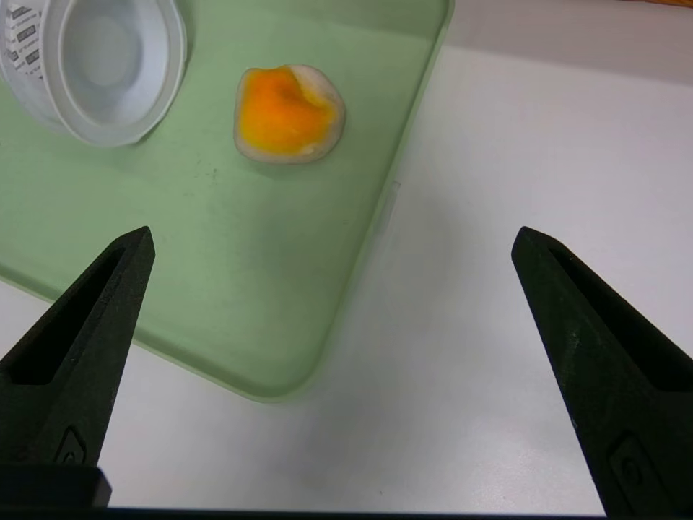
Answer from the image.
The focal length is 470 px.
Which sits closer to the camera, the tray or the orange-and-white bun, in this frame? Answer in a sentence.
Between the tray and the orange-and-white bun, the one that comes first in depth is the orange-and-white bun.
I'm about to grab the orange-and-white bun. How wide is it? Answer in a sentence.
The real-world width of the orange-and-white bun is close to 6.0 cm.
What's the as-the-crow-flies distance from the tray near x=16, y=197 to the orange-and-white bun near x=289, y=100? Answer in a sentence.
The distance separating the tray near x=16, y=197 and the orange-and-white bun near x=289, y=100 is roughly 22.2 cm.
